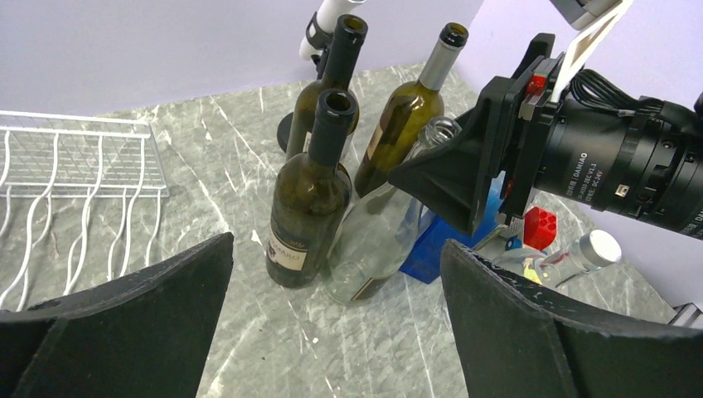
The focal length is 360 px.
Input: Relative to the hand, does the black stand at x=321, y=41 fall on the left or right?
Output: Left.
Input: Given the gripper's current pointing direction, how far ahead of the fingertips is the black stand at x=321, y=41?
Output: 40.1 centimetres.
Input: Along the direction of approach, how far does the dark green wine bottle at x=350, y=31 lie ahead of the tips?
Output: 23.8 centimetres.
